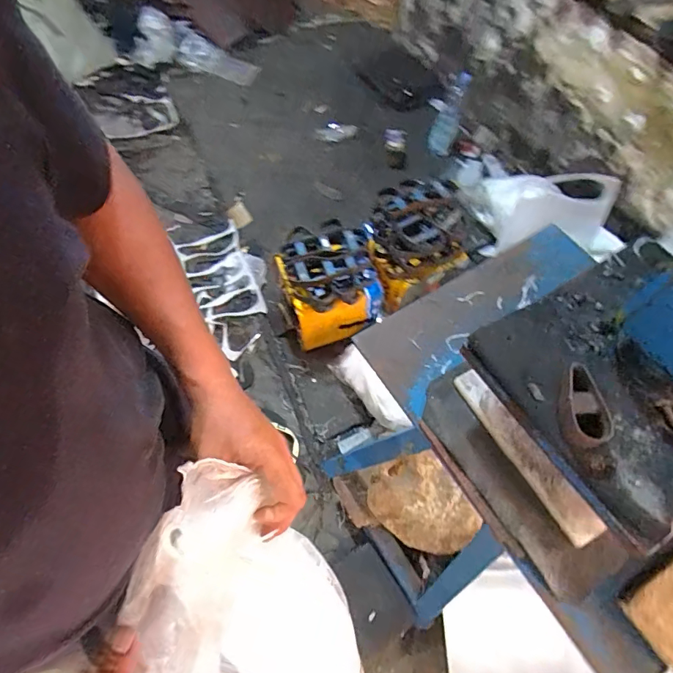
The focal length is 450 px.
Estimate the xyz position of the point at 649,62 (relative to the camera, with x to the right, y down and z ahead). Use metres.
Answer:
(0.839, -0.734, 1.220)

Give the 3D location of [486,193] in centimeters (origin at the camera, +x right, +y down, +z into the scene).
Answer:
(49.6, -47.5, 149.7)

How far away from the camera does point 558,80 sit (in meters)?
1.490

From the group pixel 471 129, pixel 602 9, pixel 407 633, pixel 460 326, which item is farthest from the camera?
pixel 471 129

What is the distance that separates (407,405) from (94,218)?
41.7 cm

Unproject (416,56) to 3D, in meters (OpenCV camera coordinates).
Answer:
(0.363, -1.270, 2.043)

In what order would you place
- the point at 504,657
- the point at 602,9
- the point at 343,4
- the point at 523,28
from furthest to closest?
the point at 343,4 > the point at 523,28 > the point at 602,9 > the point at 504,657

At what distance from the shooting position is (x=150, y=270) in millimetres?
372

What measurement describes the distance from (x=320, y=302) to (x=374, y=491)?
507mm

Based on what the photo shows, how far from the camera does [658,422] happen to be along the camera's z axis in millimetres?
452

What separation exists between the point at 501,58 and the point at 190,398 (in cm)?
175.8

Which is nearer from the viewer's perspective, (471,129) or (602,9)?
(602,9)

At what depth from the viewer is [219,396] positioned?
38.7 centimetres

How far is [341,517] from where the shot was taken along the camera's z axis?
118.8 cm

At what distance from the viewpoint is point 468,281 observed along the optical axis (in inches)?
27.44

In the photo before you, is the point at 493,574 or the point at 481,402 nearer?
the point at 481,402

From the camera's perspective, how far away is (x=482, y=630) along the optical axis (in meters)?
1.017

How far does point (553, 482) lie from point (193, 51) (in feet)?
7.139

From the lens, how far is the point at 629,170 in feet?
4.644

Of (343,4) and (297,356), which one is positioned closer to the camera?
(297,356)

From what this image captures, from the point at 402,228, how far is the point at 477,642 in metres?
1.030

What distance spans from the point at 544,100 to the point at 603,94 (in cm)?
23.2

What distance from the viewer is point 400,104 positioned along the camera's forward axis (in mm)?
1973
